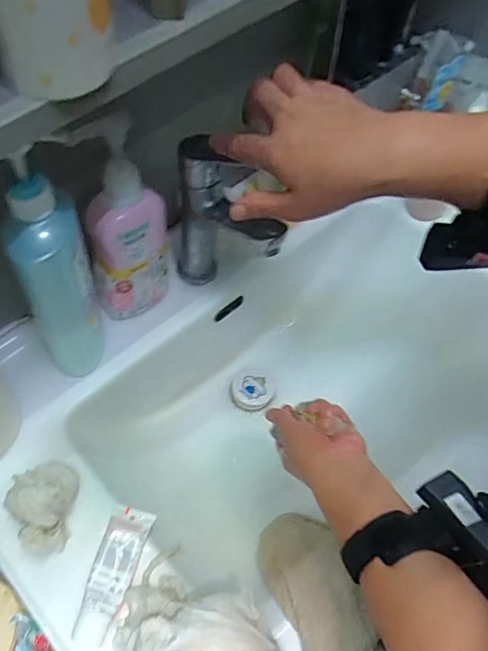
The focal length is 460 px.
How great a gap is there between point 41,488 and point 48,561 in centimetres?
8.2

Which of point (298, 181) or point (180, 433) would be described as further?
point (180, 433)

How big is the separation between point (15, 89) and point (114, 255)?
0.227 meters

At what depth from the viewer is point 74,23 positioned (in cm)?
27.2

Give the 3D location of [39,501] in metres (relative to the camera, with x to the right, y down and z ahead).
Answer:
(-0.187, 0.161, 0.381)

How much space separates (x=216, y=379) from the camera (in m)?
0.718

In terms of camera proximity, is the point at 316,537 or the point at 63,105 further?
the point at 316,537

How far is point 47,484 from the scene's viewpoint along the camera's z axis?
0.400m

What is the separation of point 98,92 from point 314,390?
1.715 ft

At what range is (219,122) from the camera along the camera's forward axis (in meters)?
0.669

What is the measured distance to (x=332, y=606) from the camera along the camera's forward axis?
39.3 centimetres

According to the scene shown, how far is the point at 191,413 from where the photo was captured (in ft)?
2.203

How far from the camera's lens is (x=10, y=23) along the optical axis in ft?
0.858

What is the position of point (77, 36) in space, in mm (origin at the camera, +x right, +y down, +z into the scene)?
(-92, -148, 277)

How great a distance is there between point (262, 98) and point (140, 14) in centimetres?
11.9

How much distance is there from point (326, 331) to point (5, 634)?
575 mm

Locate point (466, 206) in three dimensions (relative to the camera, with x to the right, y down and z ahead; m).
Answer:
(0.162, -0.079, 0.408)

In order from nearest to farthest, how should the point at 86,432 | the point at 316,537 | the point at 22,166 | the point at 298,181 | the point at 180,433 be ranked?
the point at 22,166 < the point at 298,181 < the point at 316,537 < the point at 86,432 < the point at 180,433

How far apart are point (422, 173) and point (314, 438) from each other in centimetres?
22.7

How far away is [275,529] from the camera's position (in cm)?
49.0

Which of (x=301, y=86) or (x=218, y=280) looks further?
(x=218, y=280)

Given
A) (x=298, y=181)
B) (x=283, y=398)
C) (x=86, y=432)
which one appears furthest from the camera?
(x=283, y=398)

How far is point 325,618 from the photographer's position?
15.03 inches
